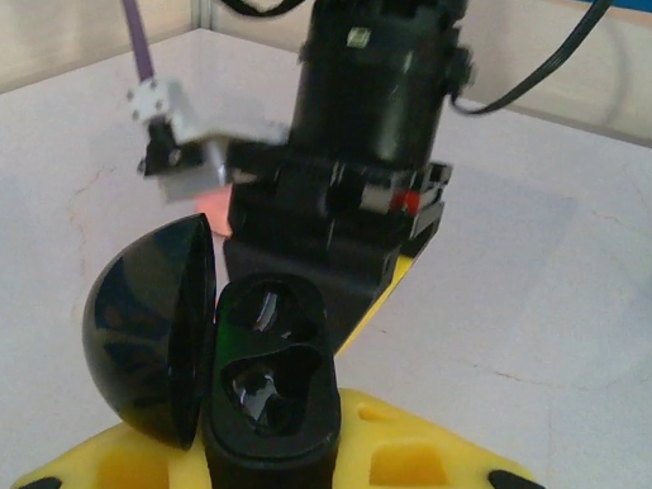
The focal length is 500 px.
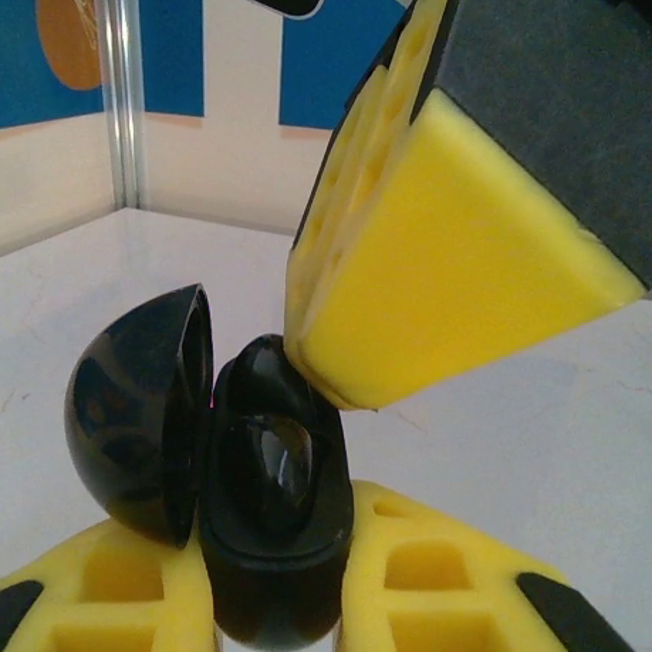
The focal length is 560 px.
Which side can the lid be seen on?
left

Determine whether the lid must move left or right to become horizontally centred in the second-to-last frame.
right

